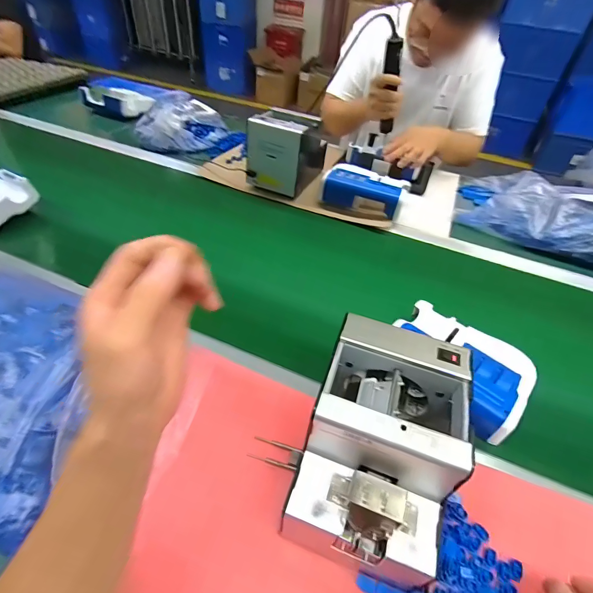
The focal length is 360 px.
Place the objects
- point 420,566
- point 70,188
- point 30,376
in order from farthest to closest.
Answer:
point 70,188, point 30,376, point 420,566

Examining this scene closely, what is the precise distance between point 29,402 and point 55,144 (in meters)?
1.041

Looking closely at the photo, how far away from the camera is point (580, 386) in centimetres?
120.8

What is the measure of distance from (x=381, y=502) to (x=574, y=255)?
2.238ft

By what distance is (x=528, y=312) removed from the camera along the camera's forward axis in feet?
4.166

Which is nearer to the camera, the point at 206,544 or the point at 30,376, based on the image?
the point at 206,544

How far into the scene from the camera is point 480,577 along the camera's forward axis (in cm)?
32.9

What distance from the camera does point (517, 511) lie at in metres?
0.378

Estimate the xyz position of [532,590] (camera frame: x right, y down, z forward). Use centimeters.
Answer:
(21.1, 26.2, 32.7)

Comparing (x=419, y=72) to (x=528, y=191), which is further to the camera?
(x=419, y=72)

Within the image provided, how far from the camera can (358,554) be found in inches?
11.49

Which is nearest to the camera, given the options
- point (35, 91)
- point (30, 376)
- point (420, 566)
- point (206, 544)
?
point (420, 566)

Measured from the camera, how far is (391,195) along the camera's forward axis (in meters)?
0.728

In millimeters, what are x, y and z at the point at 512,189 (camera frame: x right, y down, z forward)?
(459, -228, 767)

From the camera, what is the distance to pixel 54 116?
3.711 feet

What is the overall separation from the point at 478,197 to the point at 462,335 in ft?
1.678

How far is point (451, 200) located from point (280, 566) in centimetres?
82.2

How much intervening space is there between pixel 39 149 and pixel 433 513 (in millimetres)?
1350

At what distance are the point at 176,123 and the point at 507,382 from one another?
0.933 metres

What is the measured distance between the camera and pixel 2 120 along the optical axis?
3.259 feet

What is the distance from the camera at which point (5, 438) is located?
14.12 inches

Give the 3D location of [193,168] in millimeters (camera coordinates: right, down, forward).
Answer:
(-246, -305, 848)

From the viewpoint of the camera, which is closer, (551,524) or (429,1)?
(551,524)
